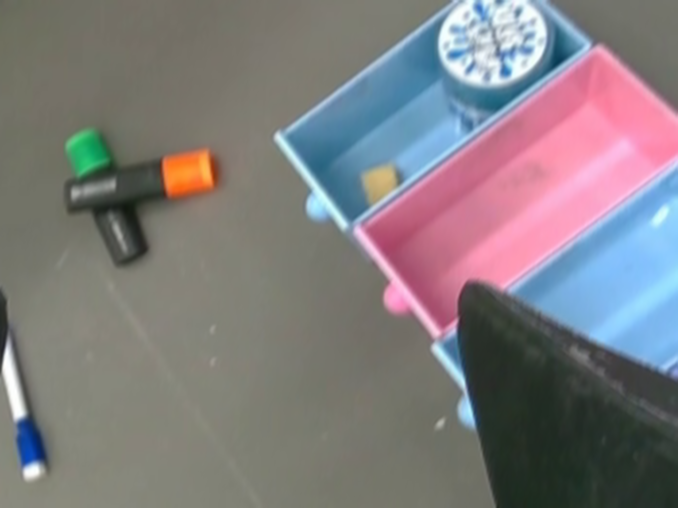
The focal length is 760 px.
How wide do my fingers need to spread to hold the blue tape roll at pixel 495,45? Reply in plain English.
The breadth of the blue tape roll at pixel 495,45 is about 6.7 centimeters.
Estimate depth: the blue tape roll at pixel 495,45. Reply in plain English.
The blue tape roll at pixel 495,45 lies at roughly 42.2 centimeters from the camera.
